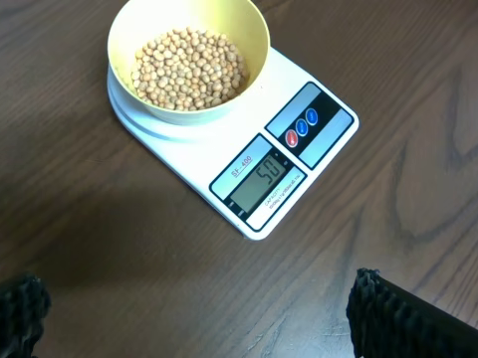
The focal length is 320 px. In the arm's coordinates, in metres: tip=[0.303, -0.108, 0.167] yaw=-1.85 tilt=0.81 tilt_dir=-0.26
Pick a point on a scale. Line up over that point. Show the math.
Scale: pixel (252, 157)
Where the gripper would land: (202, 297)
Gap right in the image ~ 0.041 m
Gap up in the image ~ 0.112 m
Image right, in the arm's axes = (cos(yaw), sin(yaw)) = (cos(-1.85), sin(-1.85)) = (-0.276, -0.961)
Image up, in the arm's axes = (-sin(yaw), cos(yaw)) = (0.961, -0.276)
Move = gap right * image right + gap up * image up = 0.041 * (-0.276, -0.961) + 0.112 * (0.961, -0.276) = (0.096, -0.070) m
Target = tip + move = (0.303, -0.108) + (0.096, -0.070) = (0.399, -0.178) m
Length of the move = sqrt(0.096**2 + (-0.070)**2) = 0.119 m
Lined up before moving (within 0.02 m)? 0.119 >= 0.02, so no
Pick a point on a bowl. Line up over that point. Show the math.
Bowl: pixel (148, 18)
Where the gripper would land: (202, 297)
Gap right in the image ~ -0.046 m
Gap up in the image ~ 0.215 m
Image right, in the arm's axes = (cos(yaw), sin(yaw)) = (cos(-1.85), sin(-1.85)) = (-0.276, -0.961)
Image up, in the arm's axes = (-sin(yaw), cos(yaw)) = (0.961, -0.276)
Move = gap right * image right + gap up * image up = -0.046 * (-0.276, -0.961) + 0.215 * (0.961, -0.276) = (0.219, -0.015) m
Target = tip + move = (0.303, -0.108) + (0.219, -0.015) = (0.522, -0.123) m
Length of the move = sqrt(0.219**2 + (-0.015)**2) = 0.220 m
Lined up before moving (within 0.02 m)? 0.220 >= 0.02, so no
